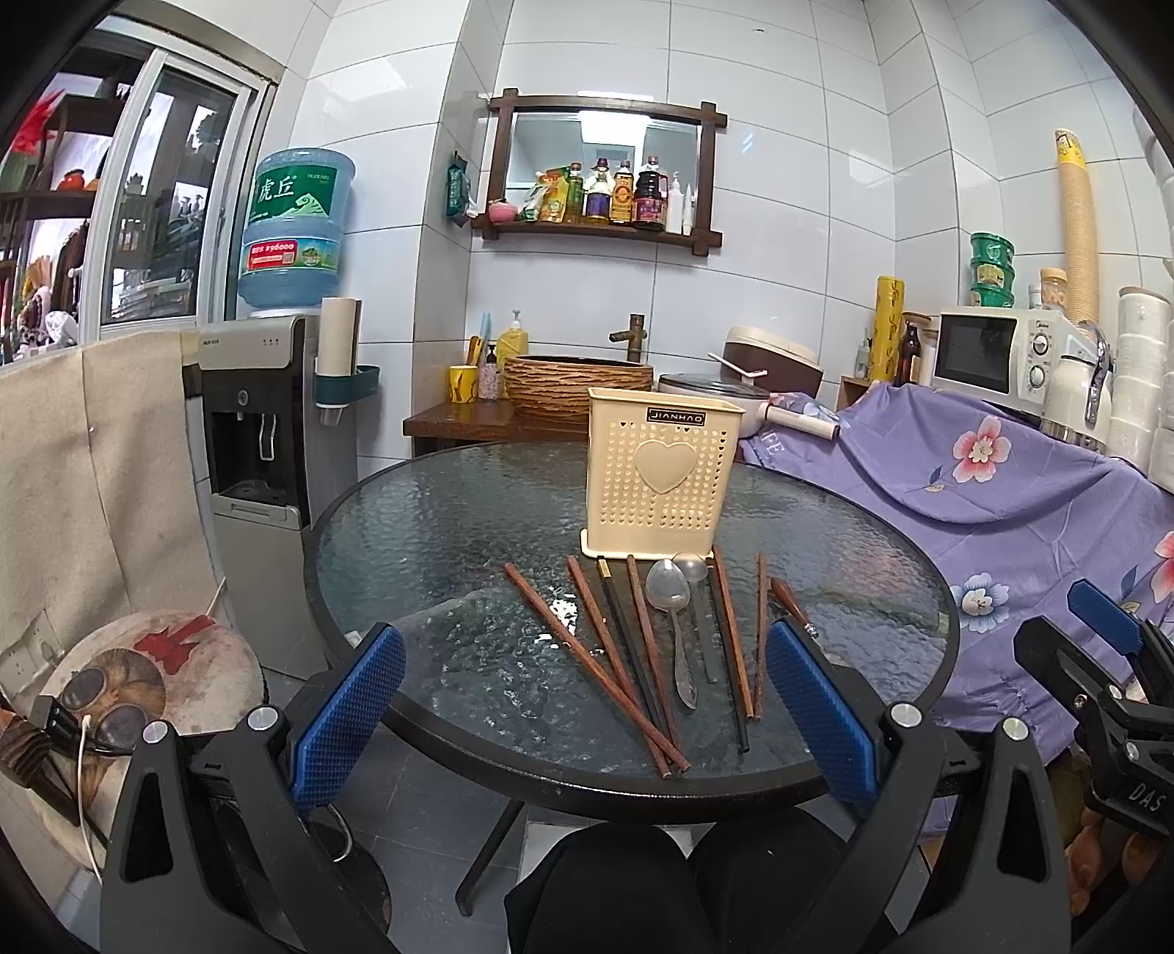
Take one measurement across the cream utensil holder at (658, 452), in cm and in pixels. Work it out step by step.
Real size ≈ 13.4 cm
Edges: (587, 472), (728, 479)
Size in pixels = √((728 - 587)² + (479 - 472)²) = 141 px
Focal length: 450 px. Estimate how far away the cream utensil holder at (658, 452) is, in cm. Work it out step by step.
Depth = focal length · real size / size in pixels = 450 · 13.4 / 141 = 42.8 cm
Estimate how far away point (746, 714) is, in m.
0.243
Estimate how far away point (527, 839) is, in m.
0.726
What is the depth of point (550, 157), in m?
1.171
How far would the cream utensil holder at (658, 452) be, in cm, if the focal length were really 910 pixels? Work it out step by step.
Depth = focal length · real size / size in pixels = 910 · 13.4 / 141 = 86.5 cm
